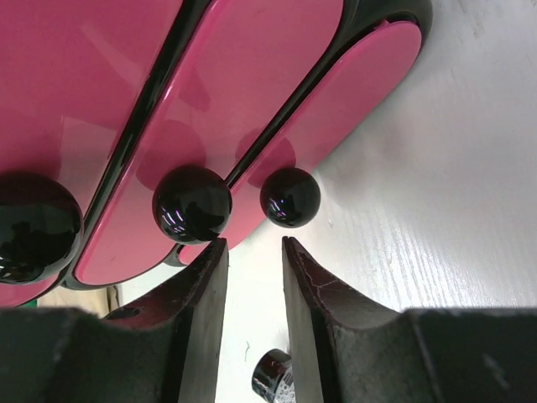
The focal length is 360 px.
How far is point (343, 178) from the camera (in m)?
0.201
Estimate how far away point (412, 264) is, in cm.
17.8
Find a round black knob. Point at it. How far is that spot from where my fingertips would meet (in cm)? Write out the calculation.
Where the fingertips would meet: pixel (252, 243), depth ~ 15.0 cm
Round black knob: pixel (17, 222), depth ~ 9.1 cm
Forward = object depth - fingertip depth = 9.1 - 15.0 = -5.9 cm
Right of the fingertips ~ -5.9 cm
Down from the fingertips ~ -1.2 cm
Straight-line distance = sqrt(forward**2 + right**2 + down**2) = sqrt((-5.9)**2 + (-5.9)**2 + (-1.2)**2) = 8.4 cm
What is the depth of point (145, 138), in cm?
11.3
